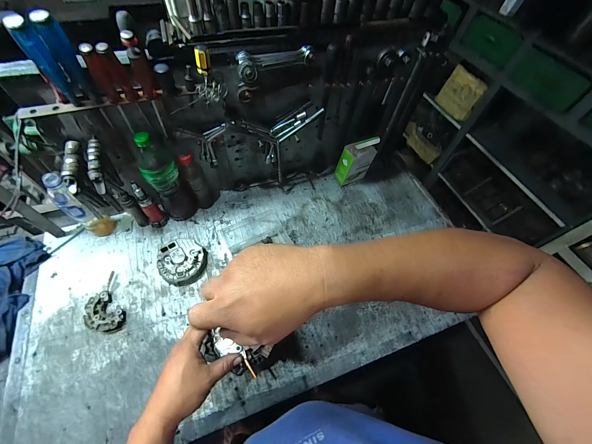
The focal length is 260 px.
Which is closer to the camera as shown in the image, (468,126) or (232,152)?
(232,152)

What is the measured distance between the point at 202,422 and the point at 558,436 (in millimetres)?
537

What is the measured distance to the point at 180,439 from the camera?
0.49 meters

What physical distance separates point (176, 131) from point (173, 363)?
0.44m

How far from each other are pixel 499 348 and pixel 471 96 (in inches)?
57.16

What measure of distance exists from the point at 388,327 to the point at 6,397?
0.81m

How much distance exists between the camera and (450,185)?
61.00 inches

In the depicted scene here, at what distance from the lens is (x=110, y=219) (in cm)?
71.9

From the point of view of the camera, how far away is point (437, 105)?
4.960 ft

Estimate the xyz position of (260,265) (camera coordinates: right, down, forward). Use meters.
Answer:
(-0.035, 0.043, 0.256)

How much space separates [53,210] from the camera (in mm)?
676

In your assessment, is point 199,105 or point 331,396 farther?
point 331,396

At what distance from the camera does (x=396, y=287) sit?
0.25 metres

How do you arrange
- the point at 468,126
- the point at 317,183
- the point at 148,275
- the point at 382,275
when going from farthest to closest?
the point at 468,126, the point at 317,183, the point at 148,275, the point at 382,275

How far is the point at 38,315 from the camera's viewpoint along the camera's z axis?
59.4 centimetres

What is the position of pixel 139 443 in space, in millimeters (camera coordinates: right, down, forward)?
(-197, 279, 326)

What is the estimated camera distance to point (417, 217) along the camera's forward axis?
801mm

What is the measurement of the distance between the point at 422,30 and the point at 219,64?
0.46 metres

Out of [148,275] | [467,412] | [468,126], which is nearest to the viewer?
[148,275]

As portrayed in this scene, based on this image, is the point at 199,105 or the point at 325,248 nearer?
the point at 325,248

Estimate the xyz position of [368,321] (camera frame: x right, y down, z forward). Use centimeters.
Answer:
(17.5, 24.1, 62.6)

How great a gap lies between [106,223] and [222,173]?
13.81 inches

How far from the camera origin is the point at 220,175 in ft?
2.43
